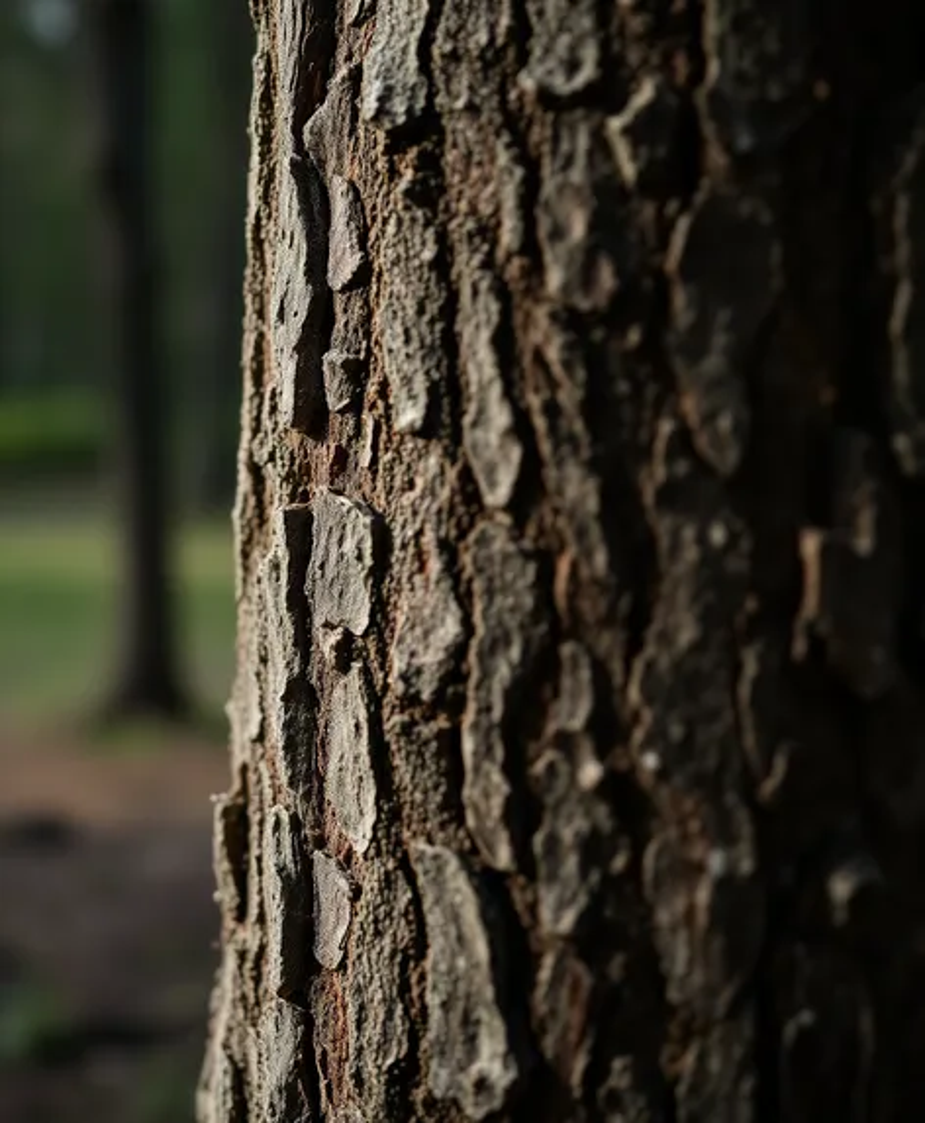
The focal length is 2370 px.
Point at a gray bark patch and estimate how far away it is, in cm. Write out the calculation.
Pixel: (494, 683)
Edges: (486, 859), (506, 526)
Size in pixels = √((506 − 486)² + (859 − 526)²) = 334 px
True size ≈ 11.4 cm
Distance from the camera = focal length × true size / size in pixels = 2370 × 11.4 / 334 = 80.9 cm
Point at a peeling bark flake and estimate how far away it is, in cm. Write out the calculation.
Pixel: (720, 316)
Edges: (714, 467), (726, 191)
Size in pixels = √((726 − 714)² + (467 − 191)²) = 276 px
True size ≈ 9.0 cm
Distance from the camera = focal length × true size / size in pixels = 2370 × 9.0 / 276 = 77.3 cm
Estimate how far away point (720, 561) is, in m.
0.775
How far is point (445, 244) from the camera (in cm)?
81.4
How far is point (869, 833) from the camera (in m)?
0.780
